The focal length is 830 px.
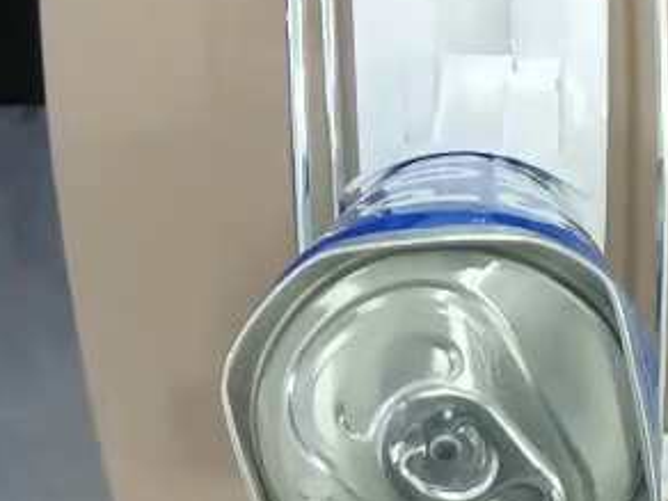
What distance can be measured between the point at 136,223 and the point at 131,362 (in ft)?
0.144

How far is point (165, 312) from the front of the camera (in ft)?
0.809

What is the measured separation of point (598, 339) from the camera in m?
0.086

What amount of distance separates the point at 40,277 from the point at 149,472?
1.068m

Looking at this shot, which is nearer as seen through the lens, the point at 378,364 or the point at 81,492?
the point at 378,364

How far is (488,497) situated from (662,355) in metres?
0.148

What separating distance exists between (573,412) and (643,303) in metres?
0.143

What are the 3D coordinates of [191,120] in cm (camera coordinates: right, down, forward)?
(-4.1, -3.7, 23.3)

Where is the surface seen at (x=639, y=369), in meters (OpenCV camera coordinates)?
(0.033, 0.013, 0.086)

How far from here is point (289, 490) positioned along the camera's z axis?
0.309ft

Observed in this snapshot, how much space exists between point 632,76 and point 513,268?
14.3 cm

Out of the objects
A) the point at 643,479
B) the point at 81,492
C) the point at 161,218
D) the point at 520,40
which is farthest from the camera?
the point at 81,492

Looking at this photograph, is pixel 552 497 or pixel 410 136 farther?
pixel 410 136

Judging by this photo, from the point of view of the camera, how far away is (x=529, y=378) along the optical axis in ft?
0.287

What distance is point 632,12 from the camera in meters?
0.203

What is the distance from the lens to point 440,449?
90 millimetres

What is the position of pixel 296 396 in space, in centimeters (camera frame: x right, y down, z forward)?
(-0.4, 1.6, 9.2)

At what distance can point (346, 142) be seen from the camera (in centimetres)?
22.4

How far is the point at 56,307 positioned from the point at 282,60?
111.9 centimetres

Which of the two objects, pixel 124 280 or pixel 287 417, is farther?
pixel 124 280

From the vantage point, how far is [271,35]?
8.82 inches

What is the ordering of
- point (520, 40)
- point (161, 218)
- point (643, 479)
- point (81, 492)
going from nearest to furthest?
point (643, 479), point (520, 40), point (161, 218), point (81, 492)

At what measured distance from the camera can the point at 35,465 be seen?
4.341 ft
